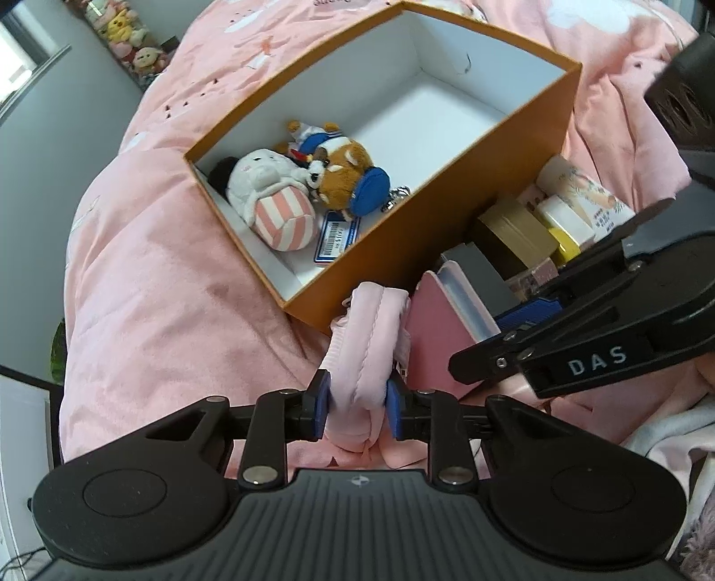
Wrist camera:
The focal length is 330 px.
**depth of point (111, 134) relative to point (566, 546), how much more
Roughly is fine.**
93 centimeters

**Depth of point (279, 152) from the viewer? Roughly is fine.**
30 centimeters

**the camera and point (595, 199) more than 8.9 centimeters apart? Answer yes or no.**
yes

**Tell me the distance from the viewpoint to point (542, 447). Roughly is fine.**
6 centimeters

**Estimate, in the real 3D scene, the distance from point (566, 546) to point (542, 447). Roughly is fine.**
3 centimeters

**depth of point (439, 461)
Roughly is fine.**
6 centimeters

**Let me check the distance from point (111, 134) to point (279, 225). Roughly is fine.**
133 centimeters

